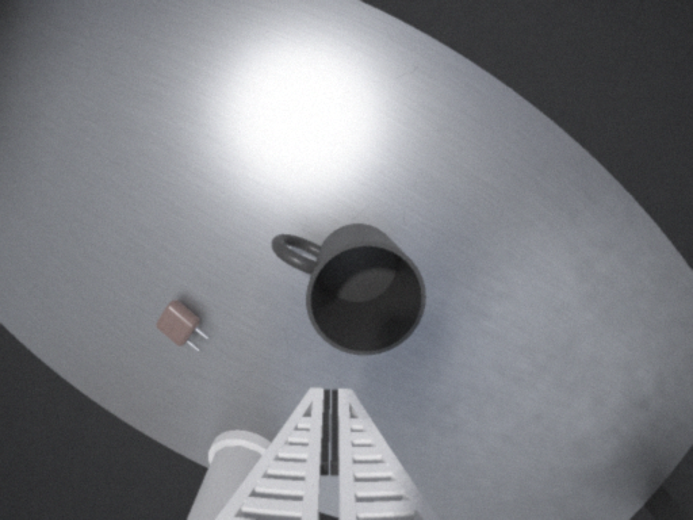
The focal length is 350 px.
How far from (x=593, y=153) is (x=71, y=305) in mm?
1331

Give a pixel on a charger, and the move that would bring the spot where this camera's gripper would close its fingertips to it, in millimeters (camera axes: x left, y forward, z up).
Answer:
[179, 324], offset (160, 205, -19)

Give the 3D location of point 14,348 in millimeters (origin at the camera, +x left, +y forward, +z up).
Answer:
(1464, 1003, -391)

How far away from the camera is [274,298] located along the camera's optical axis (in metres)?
0.331

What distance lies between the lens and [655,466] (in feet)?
1.401

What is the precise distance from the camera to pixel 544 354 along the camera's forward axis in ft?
1.157

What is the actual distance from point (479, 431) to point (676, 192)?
1.353 metres

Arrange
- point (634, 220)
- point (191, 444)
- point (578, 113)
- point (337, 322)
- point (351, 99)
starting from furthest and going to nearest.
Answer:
1. point (578, 113)
2. point (191, 444)
3. point (634, 220)
4. point (351, 99)
5. point (337, 322)

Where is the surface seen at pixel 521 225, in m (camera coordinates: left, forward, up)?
(-0.177, 0.321, 0.035)

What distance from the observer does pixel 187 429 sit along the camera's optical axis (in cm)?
36.4

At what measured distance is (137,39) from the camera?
0.893ft

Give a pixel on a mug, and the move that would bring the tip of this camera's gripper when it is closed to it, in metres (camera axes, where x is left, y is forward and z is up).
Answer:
[358,287], offset (-0.016, 0.218, 0.019)

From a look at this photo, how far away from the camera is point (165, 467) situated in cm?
111.2

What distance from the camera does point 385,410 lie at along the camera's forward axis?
14.20 inches

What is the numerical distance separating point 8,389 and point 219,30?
192.1cm

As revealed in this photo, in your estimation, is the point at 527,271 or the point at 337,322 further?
the point at 527,271

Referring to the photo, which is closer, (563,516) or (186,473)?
(563,516)

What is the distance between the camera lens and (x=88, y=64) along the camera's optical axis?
27.4cm

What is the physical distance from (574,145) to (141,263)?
0.476m
